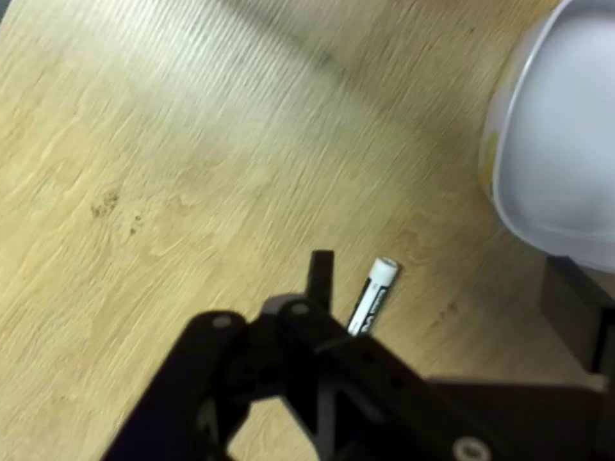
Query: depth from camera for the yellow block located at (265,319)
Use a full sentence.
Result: No yellow block in view, so I can't say.
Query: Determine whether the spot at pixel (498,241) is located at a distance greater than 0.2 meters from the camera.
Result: yes
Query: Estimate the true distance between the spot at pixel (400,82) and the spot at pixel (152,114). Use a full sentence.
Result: The estimated distance from the spot at pixel (152,114) to the spot at pixel (400,82) is 0.182 meters.
